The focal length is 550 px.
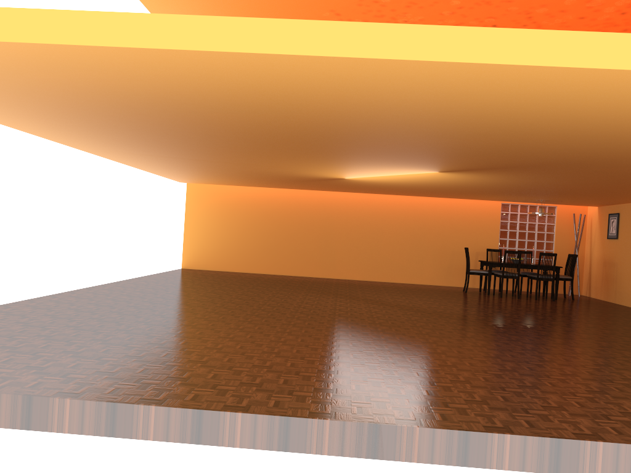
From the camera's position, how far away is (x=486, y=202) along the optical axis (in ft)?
35.5

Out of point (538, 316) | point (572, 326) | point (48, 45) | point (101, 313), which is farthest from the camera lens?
point (538, 316)

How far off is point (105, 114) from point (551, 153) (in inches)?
149

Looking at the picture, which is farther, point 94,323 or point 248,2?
point 248,2

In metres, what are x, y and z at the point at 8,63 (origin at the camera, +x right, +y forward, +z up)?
(-1.71, 3.04, 0.96)

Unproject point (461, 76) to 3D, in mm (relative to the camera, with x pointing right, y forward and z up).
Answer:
(737, 2753, 809)

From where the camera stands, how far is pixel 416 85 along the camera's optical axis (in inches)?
117

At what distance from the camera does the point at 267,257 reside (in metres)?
11.1

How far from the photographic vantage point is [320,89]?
3.18m

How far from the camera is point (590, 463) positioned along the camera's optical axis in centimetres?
252

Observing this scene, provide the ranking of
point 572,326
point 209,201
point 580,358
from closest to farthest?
point 580,358, point 572,326, point 209,201

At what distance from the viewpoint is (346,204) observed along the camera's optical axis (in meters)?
11.0

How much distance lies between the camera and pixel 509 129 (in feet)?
13.0

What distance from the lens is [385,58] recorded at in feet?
8.41

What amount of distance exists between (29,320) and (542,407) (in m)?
3.97

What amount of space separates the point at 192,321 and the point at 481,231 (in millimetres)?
7354

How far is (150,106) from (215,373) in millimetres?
1966

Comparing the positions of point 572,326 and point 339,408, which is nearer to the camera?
point 339,408

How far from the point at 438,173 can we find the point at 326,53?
4.47 meters

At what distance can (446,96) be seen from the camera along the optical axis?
3.16m

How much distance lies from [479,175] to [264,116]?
3.57 metres

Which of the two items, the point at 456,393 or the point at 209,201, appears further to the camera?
the point at 209,201

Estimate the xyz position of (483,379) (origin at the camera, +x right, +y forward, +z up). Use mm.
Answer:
(1086, 3534, -926)
